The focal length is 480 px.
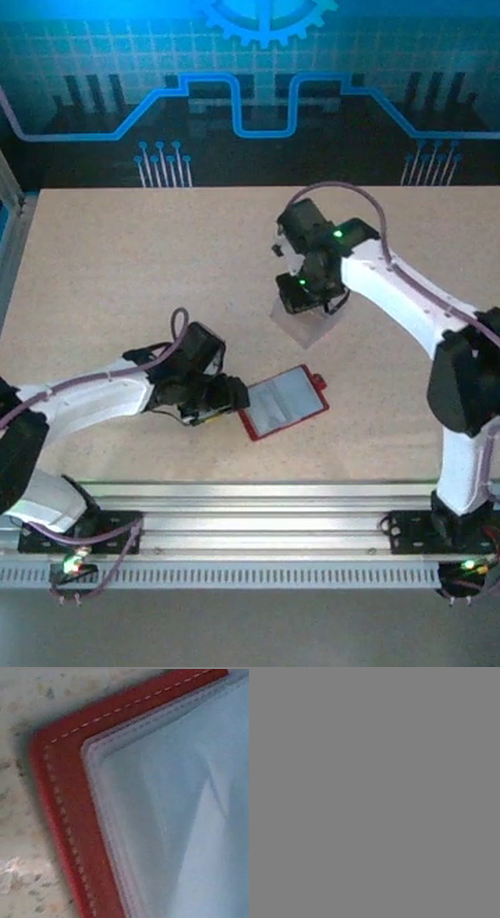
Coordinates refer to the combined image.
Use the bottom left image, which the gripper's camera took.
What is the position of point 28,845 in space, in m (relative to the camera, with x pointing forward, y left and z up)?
(0.117, 0.024, -0.013)

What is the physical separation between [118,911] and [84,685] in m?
0.061

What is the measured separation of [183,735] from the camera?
12.3 centimetres

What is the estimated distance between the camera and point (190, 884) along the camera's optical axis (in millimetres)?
141

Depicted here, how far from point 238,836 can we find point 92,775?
5.5cm

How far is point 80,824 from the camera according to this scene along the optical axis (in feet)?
0.382

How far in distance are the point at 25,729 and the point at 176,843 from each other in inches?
2.07

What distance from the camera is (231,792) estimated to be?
13.8 centimetres

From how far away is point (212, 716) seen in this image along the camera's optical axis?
4.96 inches

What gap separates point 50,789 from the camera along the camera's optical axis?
0.110 meters

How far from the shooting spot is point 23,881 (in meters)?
0.119

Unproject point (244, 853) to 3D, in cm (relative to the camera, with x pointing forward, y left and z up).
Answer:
(14.8, -3.6, -1.8)

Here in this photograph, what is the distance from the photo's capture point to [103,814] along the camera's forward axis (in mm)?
118

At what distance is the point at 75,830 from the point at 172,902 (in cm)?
4.2

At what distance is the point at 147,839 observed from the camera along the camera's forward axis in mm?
127

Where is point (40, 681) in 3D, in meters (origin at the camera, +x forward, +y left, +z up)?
(0.106, 0.019, 0.025)

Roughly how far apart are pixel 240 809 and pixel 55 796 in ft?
0.190
